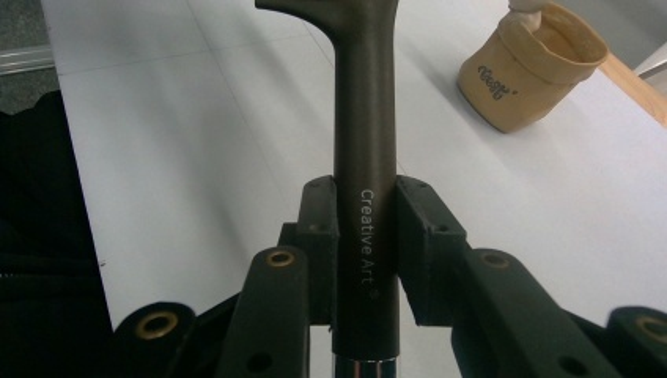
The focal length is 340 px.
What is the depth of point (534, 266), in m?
0.236
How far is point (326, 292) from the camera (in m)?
0.069
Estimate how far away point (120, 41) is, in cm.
26.5
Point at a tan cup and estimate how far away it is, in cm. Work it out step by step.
Location: (535, 66)
Edges: (494, 29), (562, 99)
Size in the image = sqrt((562 - 494)^2 + (99 - 29)^2) = 98 px
Physical size ≈ 7.5 cm
Distance = focal length * physical size / size in the image = 340 * 7.5 / 98 = 26.0 cm
